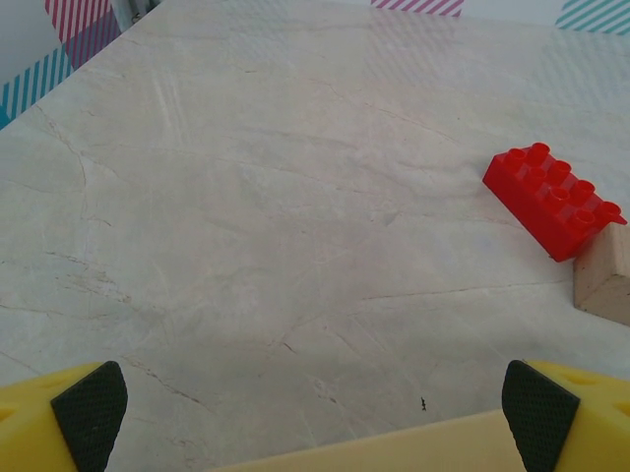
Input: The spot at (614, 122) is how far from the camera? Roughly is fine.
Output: 27 cm or so.
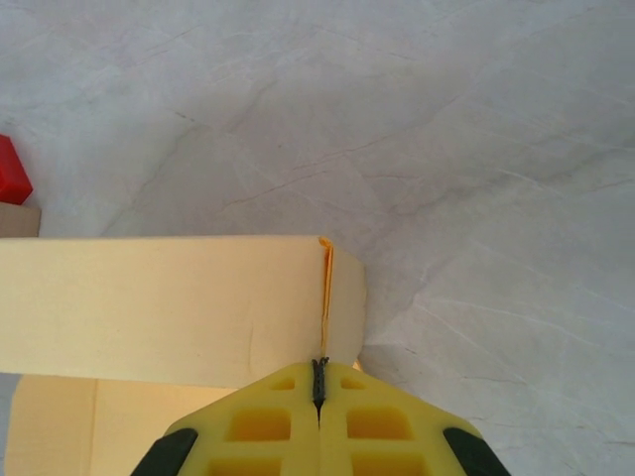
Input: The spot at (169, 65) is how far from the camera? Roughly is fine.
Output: 26 cm or so.
